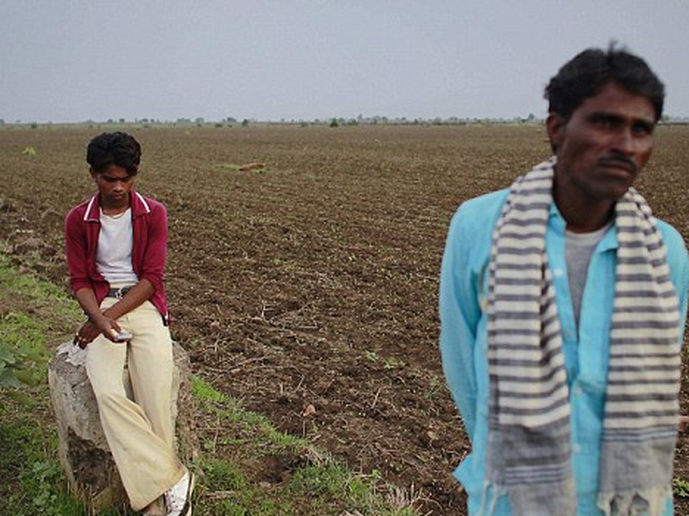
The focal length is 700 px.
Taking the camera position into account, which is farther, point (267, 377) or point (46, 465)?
point (267, 377)

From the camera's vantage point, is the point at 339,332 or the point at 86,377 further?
the point at 339,332

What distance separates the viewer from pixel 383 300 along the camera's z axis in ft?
23.6

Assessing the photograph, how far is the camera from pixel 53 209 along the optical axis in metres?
13.5

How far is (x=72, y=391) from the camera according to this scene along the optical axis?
3339mm

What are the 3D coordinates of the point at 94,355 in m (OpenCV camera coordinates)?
(-1.15, 0.45, 3.28)

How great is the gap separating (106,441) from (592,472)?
244 cm

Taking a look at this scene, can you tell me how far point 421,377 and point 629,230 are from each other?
380cm

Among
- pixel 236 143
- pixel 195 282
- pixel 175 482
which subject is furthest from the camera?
pixel 236 143

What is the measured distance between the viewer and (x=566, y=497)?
1.58 metres

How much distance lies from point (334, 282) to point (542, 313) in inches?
246

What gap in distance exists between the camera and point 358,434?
14.5ft

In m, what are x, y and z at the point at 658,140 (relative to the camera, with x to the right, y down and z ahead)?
(19.05, -7.15, 41.39)

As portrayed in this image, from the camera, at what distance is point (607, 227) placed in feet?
5.54

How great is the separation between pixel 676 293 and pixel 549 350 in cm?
43

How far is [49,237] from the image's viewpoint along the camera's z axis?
10712 millimetres

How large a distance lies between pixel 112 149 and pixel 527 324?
240 centimetres

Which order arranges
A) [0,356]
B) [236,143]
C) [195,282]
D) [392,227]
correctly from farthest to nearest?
[236,143], [392,227], [195,282], [0,356]

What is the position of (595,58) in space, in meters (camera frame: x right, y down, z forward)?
(0.59, -0.47, 1.61)

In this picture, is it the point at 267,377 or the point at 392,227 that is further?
the point at 392,227

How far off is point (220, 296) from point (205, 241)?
2.94m

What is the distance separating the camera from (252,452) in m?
4.06

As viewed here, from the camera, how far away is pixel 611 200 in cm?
166
